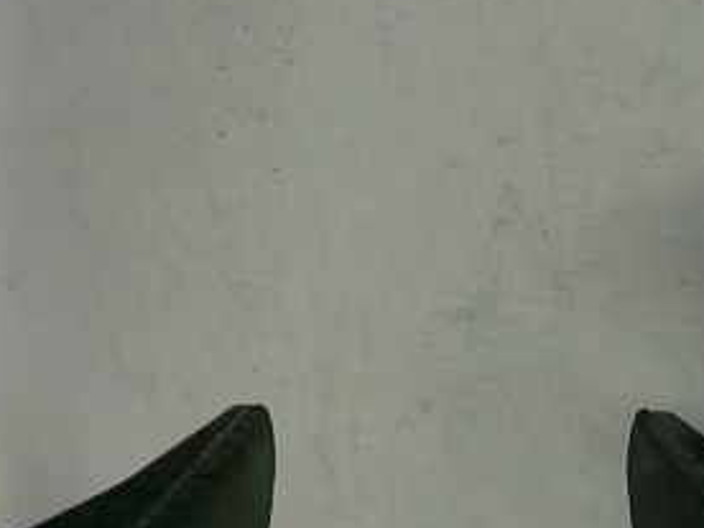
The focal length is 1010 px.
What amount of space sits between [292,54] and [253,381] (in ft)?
0.319

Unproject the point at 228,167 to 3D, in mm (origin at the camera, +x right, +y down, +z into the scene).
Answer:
(-36, -28, 302)

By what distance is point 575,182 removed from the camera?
0.192m

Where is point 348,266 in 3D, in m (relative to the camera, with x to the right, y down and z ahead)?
(-0.001, 0.001, 0.257)

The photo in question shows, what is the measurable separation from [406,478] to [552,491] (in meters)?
0.049

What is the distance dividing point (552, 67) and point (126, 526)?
0.131 meters

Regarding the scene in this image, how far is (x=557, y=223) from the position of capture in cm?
19.7

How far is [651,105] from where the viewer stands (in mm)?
176

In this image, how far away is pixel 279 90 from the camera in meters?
0.274

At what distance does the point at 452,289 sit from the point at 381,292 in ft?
0.088

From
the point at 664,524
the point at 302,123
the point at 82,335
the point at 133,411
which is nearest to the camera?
the point at 664,524

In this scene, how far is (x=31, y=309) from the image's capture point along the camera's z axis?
0.456 m

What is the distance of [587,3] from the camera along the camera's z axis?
0.185 metres

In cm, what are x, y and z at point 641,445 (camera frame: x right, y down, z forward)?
(3.9, 2.4, 13.2)

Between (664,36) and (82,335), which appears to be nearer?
(664,36)

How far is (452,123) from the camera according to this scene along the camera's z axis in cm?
21.9

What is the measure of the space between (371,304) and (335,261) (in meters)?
0.018

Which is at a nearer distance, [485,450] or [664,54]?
[664,54]

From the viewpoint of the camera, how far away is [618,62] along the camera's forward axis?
181mm

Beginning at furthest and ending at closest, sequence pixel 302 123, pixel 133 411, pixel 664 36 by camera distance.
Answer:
1. pixel 133 411
2. pixel 302 123
3. pixel 664 36

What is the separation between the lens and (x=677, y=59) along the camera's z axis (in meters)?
0.170

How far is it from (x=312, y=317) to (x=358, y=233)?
33mm
